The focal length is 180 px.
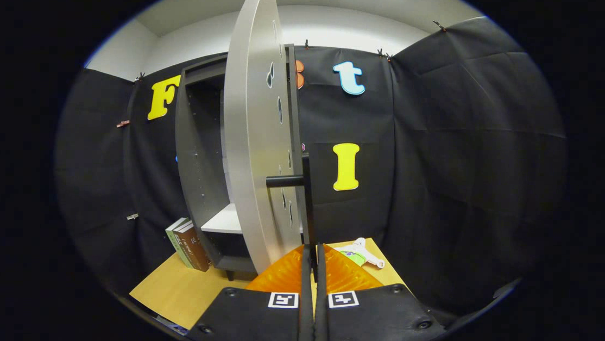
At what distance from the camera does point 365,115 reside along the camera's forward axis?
988mm

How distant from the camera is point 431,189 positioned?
778 millimetres

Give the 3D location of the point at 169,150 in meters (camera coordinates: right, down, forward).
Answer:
(-0.766, -0.130, 0.809)

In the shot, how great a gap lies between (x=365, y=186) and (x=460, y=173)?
59.1 cm

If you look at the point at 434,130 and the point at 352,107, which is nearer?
the point at 434,130

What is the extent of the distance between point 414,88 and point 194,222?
130.3 centimetres

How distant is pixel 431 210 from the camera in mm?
771

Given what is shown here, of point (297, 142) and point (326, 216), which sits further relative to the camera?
point (326, 216)

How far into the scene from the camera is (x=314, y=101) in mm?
955

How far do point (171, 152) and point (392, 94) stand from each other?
1436 millimetres

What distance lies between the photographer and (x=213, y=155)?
67.6 centimetres

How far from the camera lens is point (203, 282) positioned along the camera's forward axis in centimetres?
54.0

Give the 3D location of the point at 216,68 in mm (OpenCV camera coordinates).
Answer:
(-270, -353, 412)

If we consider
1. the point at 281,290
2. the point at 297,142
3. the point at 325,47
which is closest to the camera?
the point at 281,290

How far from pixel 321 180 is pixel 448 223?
2.557ft

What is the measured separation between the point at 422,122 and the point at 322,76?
0.66 meters

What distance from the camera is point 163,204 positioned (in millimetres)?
834

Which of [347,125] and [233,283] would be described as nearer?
[233,283]

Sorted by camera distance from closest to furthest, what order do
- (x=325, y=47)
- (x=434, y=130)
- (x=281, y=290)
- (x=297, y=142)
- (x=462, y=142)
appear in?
(x=281, y=290) → (x=297, y=142) → (x=462, y=142) → (x=434, y=130) → (x=325, y=47)

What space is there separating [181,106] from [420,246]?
4.579 feet

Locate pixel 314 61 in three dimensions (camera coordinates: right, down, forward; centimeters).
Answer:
(6.3, -77.7, 90.8)

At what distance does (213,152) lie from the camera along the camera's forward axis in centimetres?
66.9

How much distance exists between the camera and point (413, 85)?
78.8 centimetres
